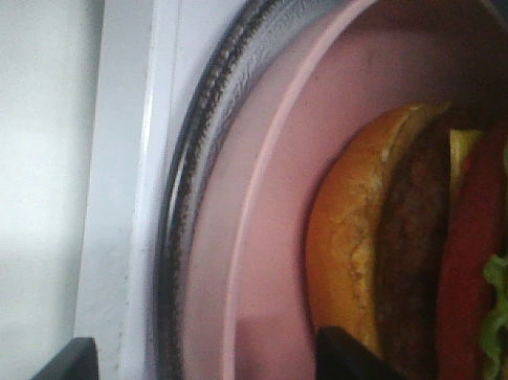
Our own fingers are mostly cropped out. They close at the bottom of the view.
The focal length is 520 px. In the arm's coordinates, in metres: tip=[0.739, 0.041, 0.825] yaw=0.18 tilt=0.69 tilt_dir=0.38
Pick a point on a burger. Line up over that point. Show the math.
Burger: pixel (411, 263)
Where the gripper would land: (202, 367)
Gap right in the image ≈ 0.057 m
Gap up in the image ≈ 0.018 m
Image right, in the arm's axes = (cos(yaw), sin(yaw)) = (cos(0.18), sin(0.18)) = (0.984, 0.179)
Image up, in the arm's axes = (-sin(yaw), cos(yaw)) = (-0.179, 0.984)
Move = gap right * image right + gap up * image up = 0.057 * (0.984, 0.179) + 0.018 * (-0.179, 0.984) = (0.053, 0.028) m
Goal = tip + move = (0.739, 0.041) + (0.053, 0.028) = (0.792, 0.069) m
Length of the move = sqrt(0.053^2 + 0.028^2) = 0.060 m
Lined up before the move (within 0.02 m)? 0.060 >= 0.02, so no
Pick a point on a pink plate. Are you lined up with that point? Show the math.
Pink plate: pixel (274, 315)
Where the gripper would land: (202, 367)
Gap right in the image ≈ 0.048 m
Gap up in the image ≈ -0.007 m, ignoring height (the point only appears above the landing spot because of the viewpoint)
Image right, in the arm's axes = (cos(yaw), sin(yaw)) = (cos(0.18), sin(0.18)) = (0.984, 0.179)
Image up, in the arm's axes = (-sin(yaw), cos(yaw)) = (-0.179, 0.984)
Move = gap right * image right + gap up * image up = 0.048 * (0.984, 0.179) + (-0.007) * (-0.179, 0.984) = (0.048, 0.002) m
Goal = tip + move = (0.739, 0.041) + (0.048, 0.002) = (0.787, 0.043) m
Length of the move = sqrt(0.048^2 + 0.002^2) = 0.048 m
Lined up (within 0.02 m)? 0.048 >= 0.02, so no
